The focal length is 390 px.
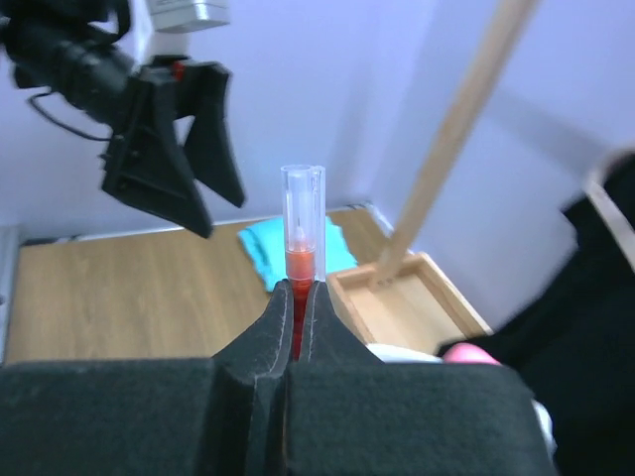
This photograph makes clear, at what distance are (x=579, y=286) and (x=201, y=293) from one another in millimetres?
555

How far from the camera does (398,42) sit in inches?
29.18

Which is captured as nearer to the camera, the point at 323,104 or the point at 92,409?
the point at 92,409

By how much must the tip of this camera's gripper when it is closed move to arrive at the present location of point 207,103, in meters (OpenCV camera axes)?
(-0.092, -0.139, 0.189)

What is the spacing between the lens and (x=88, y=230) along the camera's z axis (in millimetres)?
756

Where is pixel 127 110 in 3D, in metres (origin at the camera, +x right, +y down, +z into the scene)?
(-0.133, -0.089, 0.266)

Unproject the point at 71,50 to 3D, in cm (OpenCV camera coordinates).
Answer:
(-17.9, -13.7, 27.8)

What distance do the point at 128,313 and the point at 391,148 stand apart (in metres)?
0.64

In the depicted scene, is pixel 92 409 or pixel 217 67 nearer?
pixel 92 409

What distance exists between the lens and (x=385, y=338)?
2.233 feet

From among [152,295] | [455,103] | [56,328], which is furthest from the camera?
[152,295]

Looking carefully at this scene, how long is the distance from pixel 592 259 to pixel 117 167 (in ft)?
1.61

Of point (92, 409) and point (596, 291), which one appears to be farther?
point (596, 291)

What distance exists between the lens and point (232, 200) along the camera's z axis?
0.37 meters

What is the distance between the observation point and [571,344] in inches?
15.01

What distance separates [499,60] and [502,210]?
10.64 inches

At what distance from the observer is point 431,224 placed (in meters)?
0.82

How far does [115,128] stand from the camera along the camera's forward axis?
27.4 centimetres

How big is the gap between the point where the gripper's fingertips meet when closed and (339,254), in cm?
63.1

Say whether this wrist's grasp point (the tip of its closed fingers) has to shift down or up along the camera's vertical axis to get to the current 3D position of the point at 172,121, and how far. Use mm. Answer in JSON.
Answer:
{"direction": "up", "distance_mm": 104}

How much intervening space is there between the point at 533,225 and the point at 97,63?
611 mm

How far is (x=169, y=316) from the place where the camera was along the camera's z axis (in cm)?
62.9

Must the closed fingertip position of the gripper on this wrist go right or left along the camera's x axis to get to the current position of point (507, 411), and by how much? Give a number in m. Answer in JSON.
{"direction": "right", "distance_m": 0.021}

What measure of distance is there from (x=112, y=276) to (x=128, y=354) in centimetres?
15.9

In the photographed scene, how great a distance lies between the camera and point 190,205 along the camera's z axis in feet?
0.97

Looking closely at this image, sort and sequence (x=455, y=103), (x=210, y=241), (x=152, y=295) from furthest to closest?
1. (x=210, y=241)
2. (x=152, y=295)
3. (x=455, y=103)

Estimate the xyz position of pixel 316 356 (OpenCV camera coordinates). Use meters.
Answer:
(-0.001, 0.024, 0.081)
